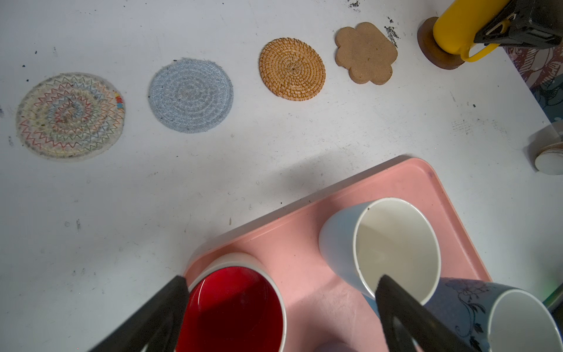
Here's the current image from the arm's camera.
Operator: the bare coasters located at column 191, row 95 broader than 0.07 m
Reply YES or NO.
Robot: YES
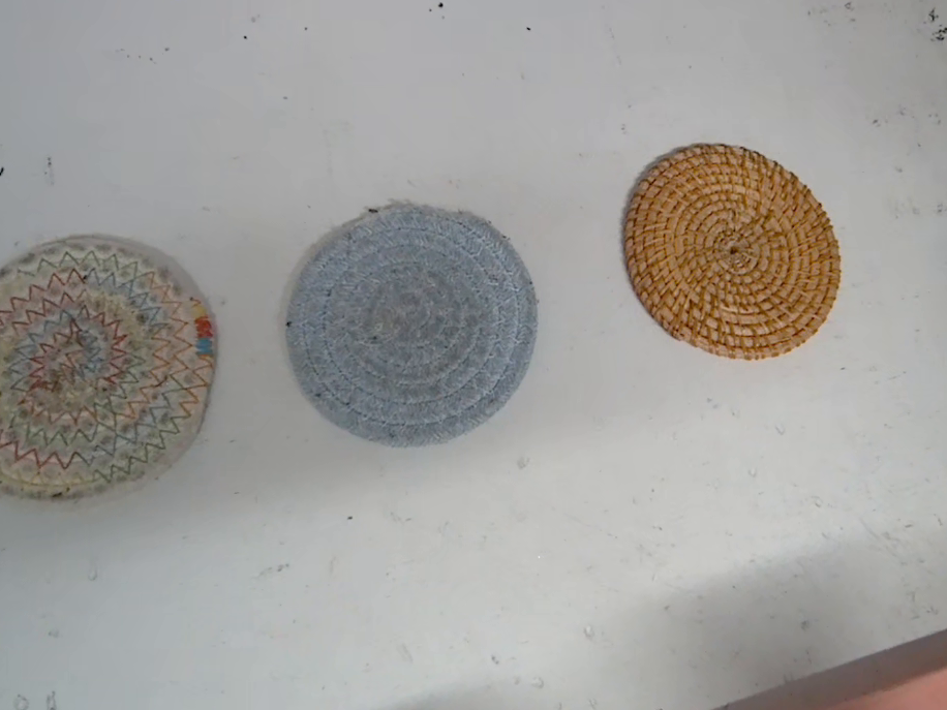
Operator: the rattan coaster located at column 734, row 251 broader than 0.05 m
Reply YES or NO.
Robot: YES
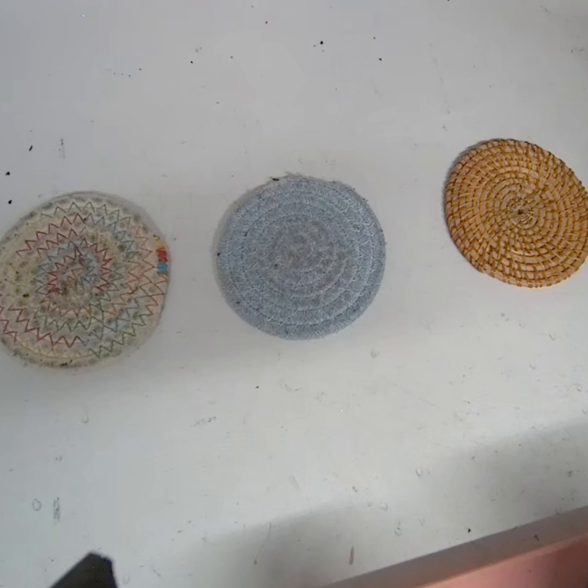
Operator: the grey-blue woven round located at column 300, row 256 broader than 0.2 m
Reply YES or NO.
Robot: NO
